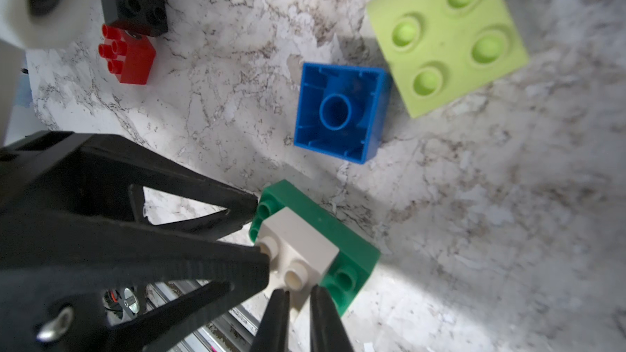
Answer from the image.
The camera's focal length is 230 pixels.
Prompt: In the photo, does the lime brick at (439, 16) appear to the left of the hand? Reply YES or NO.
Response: NO.

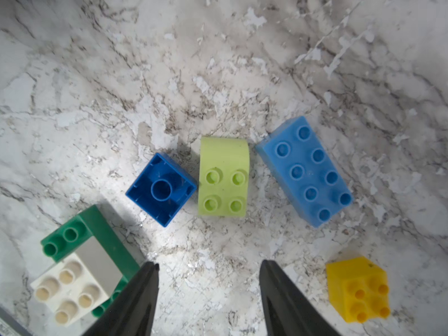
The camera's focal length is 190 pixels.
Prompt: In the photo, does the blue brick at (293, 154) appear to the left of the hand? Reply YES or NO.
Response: NO.

